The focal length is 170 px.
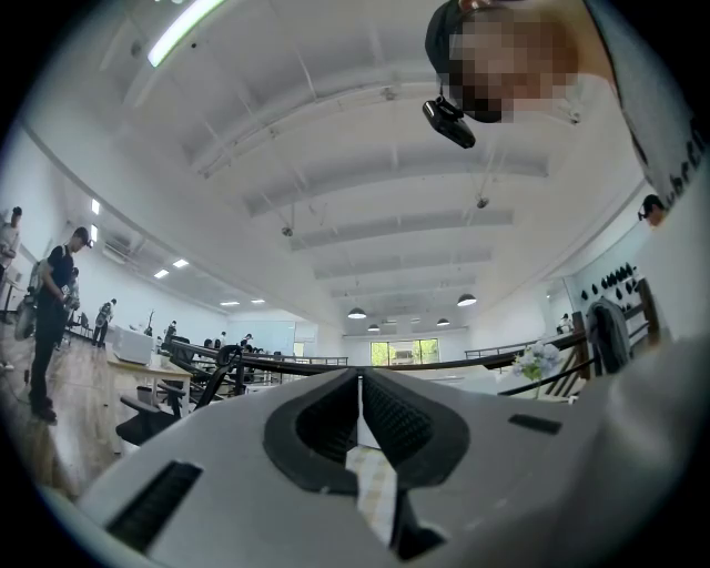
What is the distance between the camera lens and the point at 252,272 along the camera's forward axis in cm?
307.2

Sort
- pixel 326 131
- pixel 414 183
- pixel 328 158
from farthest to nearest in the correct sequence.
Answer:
pixel 414 183, pixel 328 158, pixel 326 131

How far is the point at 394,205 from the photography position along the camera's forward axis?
9.891 feet

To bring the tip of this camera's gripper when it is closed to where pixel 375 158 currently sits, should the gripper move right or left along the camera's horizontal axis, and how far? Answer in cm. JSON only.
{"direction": "right", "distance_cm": 27.3}

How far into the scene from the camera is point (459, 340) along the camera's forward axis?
19.842 feet

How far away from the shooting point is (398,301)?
6338 millimetres

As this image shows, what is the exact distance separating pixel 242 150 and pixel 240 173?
0.582 metres

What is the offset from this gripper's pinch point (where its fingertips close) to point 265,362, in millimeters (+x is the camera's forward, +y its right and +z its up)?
(892, -629, -489)

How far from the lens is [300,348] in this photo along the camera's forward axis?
5.277 metres

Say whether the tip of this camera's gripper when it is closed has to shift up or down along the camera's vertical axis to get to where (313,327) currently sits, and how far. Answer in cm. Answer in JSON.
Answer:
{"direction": "down", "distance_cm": 146.6}

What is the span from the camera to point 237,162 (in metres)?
1.883

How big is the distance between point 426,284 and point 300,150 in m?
5.153

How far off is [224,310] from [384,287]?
619.6 centimetres

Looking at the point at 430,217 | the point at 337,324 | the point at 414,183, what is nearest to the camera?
the point at 414,183

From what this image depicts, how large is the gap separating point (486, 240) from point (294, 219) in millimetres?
4683

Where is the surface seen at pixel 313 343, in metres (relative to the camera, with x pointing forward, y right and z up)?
(5.303, -1.434, -2.011)

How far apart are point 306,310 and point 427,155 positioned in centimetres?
459.3

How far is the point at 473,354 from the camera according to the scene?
18.084 ft

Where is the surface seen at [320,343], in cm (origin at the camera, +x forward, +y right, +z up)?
(544.2, -123.7, -205.5)

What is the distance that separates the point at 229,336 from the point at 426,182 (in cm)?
764.9

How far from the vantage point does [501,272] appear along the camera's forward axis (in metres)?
4.563

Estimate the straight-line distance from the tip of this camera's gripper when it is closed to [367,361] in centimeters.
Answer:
693.9

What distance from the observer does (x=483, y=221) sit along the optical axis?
3.065m

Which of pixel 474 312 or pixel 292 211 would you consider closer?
pixel 292 211

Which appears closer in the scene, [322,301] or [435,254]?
[435,254]

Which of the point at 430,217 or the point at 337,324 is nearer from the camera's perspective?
the point at 430,217

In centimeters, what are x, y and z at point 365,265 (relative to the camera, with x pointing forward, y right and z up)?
(494.4, 27.4, 52.6)
